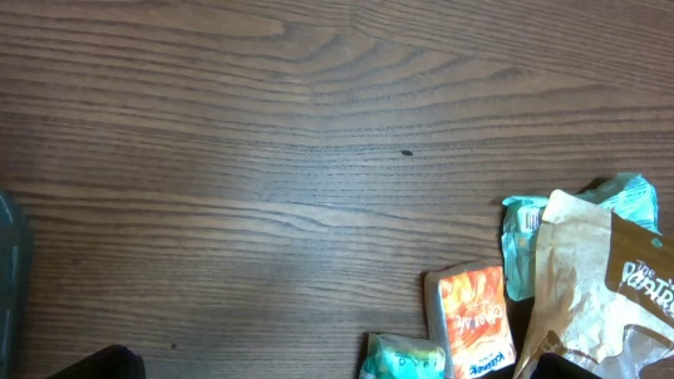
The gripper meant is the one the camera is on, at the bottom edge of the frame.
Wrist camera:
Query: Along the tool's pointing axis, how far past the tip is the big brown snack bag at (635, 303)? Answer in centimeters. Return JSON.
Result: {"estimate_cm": 13.9}
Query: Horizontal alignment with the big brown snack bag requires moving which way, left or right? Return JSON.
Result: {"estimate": "right"}
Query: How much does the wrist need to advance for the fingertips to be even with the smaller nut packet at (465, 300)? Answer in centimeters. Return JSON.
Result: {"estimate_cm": 15.7}
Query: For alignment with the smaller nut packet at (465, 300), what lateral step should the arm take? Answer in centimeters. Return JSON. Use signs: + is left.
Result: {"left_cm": -8.9}
